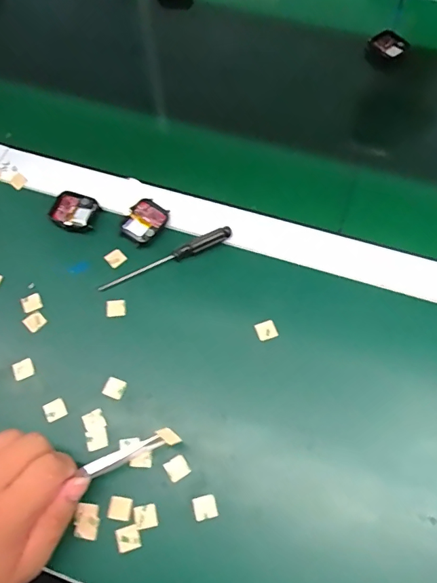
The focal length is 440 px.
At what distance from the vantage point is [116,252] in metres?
0.418

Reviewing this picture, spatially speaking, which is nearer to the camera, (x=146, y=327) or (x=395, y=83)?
(x=146, y=327)

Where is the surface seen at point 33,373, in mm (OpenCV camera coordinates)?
(-160, 71, 376)

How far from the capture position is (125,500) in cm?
33.1

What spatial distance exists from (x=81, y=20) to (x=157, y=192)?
669 mm

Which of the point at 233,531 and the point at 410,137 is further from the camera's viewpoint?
the point at 410,137

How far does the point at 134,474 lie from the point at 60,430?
0.071m

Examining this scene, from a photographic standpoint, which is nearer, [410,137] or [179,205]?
[179,205]

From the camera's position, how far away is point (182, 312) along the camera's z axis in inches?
15.67

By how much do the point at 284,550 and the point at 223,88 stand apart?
3.060ft

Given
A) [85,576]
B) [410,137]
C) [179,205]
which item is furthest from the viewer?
[410,137]

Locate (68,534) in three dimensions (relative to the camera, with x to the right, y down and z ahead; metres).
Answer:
(-0.112, 0.181, 0.323)

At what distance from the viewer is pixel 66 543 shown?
0.320m

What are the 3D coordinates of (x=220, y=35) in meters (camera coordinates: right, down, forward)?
(0.003, -0.483, 0.833)

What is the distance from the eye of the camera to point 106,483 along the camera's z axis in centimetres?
33.8

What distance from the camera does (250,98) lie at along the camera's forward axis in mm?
1005

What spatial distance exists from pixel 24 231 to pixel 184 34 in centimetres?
59.5

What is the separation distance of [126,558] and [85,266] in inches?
9.69

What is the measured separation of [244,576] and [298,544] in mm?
46

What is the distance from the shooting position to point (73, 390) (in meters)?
0.365

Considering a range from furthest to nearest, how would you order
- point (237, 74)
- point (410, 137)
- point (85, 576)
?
point (410, 137) → point (237, 74) → point (85, 576)

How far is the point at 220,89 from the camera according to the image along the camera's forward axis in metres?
1.000

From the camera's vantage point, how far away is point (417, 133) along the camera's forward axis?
1.027 m
